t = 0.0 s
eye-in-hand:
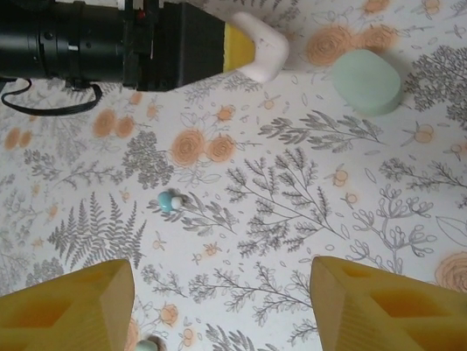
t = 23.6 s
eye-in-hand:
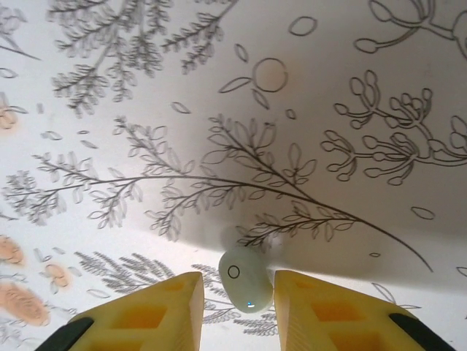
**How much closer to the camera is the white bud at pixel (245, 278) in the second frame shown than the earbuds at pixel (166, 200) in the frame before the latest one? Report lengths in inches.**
9.6

